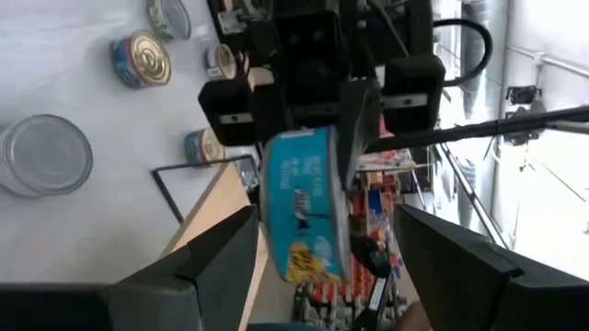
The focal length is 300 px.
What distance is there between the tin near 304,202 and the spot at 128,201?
~0.405 meters
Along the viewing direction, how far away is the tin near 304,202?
~0.131 meters
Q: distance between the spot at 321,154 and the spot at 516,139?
~4.217 meters
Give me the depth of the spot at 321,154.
~0.138 meters
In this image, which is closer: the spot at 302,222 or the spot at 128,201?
the spot at 302,222
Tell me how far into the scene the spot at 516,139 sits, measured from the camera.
~3.465 meters
